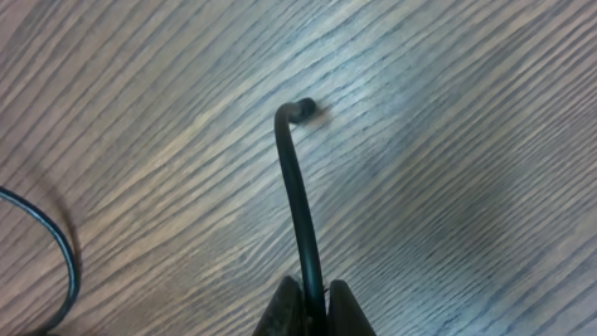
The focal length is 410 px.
how far away is the point at (92, 223) from the camera in this shot
1: 50.6 centimetres 2: 24.0 centimetres
Answer: 2: 24.0 centimetres
how far away is the point at (187, 257) from the camera in this shot
1: 36.6 centimetres 2: 14.5 centimetres 3: 9.1 centimetres 4: 23.1 centimetres
Answer: 4: 23.1 centimetres
how far away is the point at (23, 66) from the camera in this shot
1: 113.2 centimetres 2: 40.3 centimetres 3: 24.0 centimetres 4: 67.5 centimetres
Answer: 3: 24.0 centimetres
